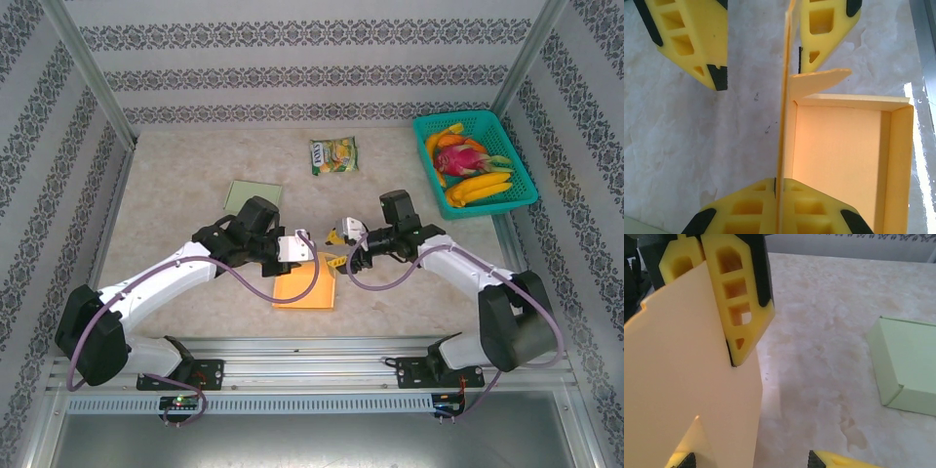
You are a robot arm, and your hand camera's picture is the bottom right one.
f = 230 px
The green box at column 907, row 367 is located 0.285 m from the end effector's fingertips.
